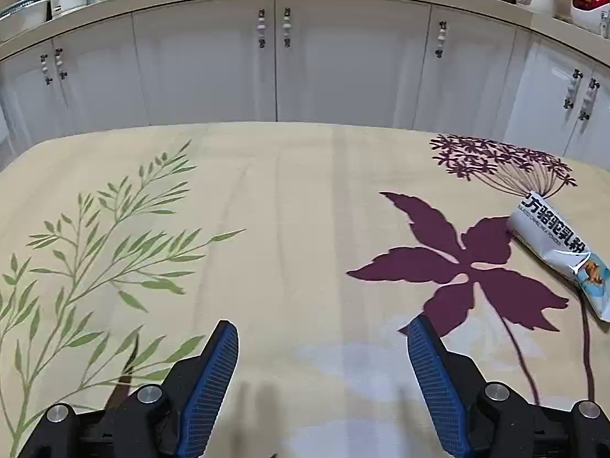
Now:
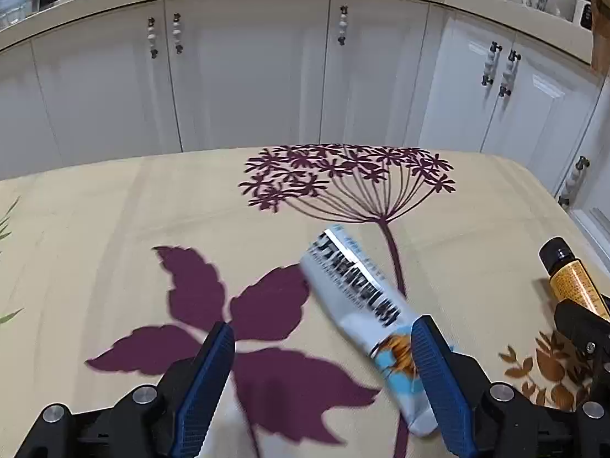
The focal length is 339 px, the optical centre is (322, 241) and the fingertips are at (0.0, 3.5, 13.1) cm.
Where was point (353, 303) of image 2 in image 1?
[554, 241]
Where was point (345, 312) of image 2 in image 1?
[548, 248]
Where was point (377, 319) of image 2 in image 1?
[572, 250]
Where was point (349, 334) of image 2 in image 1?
[551, 261]
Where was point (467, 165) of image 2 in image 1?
[579, 169]
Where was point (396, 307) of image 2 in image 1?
[582, 242]
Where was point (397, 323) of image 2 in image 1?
[586, 251]
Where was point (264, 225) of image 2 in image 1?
[464, 188]
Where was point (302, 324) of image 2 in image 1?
[512, 255]
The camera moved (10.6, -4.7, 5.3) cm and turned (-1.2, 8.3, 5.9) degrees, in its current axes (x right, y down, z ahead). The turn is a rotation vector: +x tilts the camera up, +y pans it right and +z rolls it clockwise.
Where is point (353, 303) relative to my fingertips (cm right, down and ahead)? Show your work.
Same point in image 1: (554, 241)
Lens distortion: too large to triangulate
Depth ~ 14.8 cm
Right of the camera = (x - centre x) * depth / focal length = (353 - 322) * 14.8 / 339 = 1.4 cm
Down from the camera = (y - centre y) * depth / focal length = (303 - 241) * 14.8 / 339 = 2.7 cm
From the fingertips = (right, down, depth) - fingertips = (1.4, 2.7, 14.8) - (0.0, 3.5, 13.1) = (1.4, -0.8, 1.7) cm
If I closed now, would that point be between the fingertips? no
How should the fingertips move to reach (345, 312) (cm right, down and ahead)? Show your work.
Same point in image 1: (548, 248)
Lens distortion: too large to triangulate
Depth ~ 15.1 cm
Right of the camera = (x - centre x) * depth / focal length = (345 - 322) * 15.1 / 339 = 1.0 cm
Down from the camera = (y - centre y) * depth / focal length = (312 - 241) * 15.1 / 339 = 3.2 cm
From the fingertips = (right, down, depth) - fingertips = (1.0, 3.2, 15.1) - (0.0, 3.5, 13.1) = (1.0, -0.3, 2.0) cm
If I closed now, would that point be between the fingertips? no
